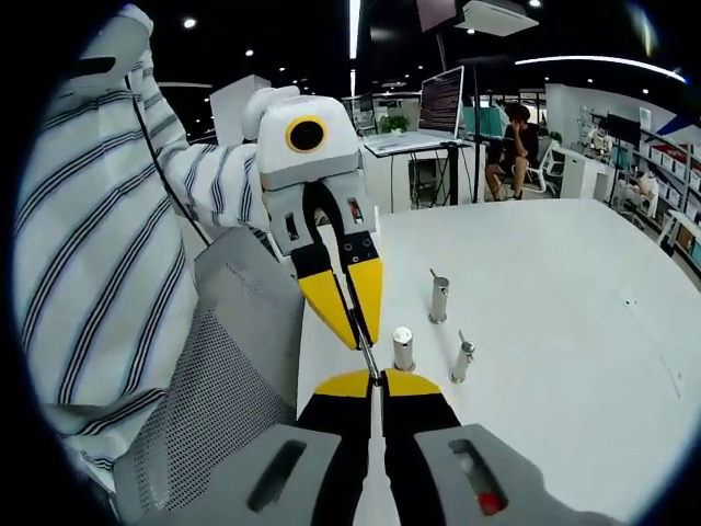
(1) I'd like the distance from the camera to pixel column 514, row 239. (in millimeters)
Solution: Estimated at 437 millimeters.
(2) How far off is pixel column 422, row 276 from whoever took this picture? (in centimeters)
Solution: It's roughly 38.2 centimeters from the lens.
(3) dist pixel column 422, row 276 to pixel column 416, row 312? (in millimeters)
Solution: The distance is about 83 millimeters.
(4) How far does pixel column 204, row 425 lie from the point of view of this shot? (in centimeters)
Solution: It's about 14.7 centimeters away.
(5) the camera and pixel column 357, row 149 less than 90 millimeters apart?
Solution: No
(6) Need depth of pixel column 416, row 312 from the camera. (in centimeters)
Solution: Its depth is about 31.9 centimeters.
